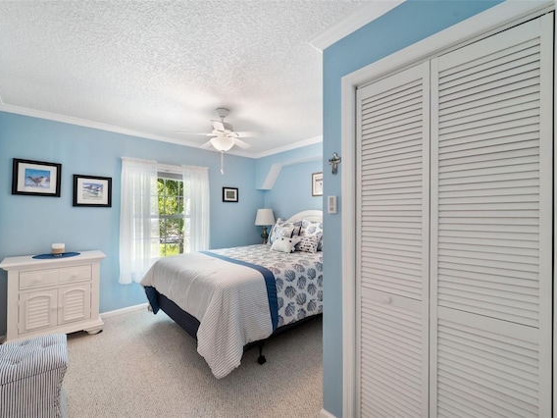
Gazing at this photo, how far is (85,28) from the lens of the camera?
60.8 inches

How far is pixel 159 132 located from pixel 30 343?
2737 millimetres

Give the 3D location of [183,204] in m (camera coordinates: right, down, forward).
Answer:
(-1.51, -0.07, 4.08)

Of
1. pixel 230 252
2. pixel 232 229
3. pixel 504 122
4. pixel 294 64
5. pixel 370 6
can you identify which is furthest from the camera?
pixel 232 229

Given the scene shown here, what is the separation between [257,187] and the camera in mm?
4970

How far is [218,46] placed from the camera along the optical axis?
66.6 inches

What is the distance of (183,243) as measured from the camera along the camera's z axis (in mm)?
4058

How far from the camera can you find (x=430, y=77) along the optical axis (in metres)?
1.21

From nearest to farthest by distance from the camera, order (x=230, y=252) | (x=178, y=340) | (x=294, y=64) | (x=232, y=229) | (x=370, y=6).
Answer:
(x=370, y=6) < (x=294, y=64) < (x=178, y=340) < (x=230, y=252) < (x=232, y=229)

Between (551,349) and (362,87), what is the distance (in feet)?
4.60

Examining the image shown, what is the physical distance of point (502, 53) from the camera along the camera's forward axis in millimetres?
1012

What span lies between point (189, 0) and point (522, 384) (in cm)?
223

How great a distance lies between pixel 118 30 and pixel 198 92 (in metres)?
0.84

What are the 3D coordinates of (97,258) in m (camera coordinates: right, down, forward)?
(-2.05, 0.56, 2.89)

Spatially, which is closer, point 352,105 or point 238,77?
point 352,105

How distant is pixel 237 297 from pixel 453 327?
1.49m

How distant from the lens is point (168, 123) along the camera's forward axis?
10.4 ft

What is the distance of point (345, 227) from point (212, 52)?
1471 millimetres

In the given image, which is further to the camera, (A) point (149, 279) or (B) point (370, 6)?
(A) point (149, 279)

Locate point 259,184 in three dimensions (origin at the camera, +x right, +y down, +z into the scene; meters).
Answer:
(-0.37, -0.46, 4.90)

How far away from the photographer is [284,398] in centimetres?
189

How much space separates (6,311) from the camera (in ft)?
8.77
